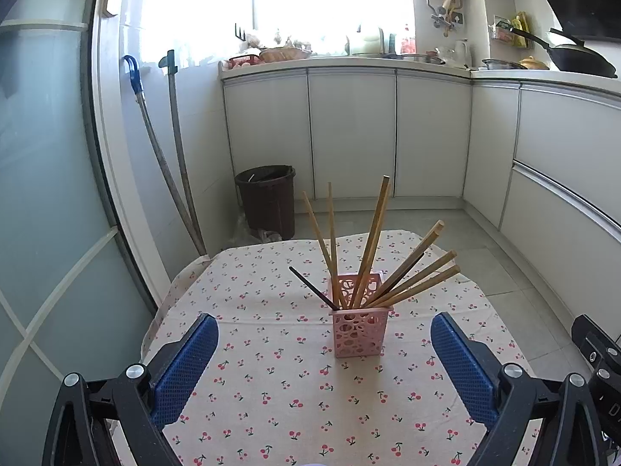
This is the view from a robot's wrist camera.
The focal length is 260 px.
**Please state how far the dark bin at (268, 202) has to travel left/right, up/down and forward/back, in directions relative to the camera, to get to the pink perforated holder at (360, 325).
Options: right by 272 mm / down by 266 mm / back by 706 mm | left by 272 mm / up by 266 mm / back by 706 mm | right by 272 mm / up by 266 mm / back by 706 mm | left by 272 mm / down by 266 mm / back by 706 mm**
right by 272 mm / down by 266 mm / back by 706 mm

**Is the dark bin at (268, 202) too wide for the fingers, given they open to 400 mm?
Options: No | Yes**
No

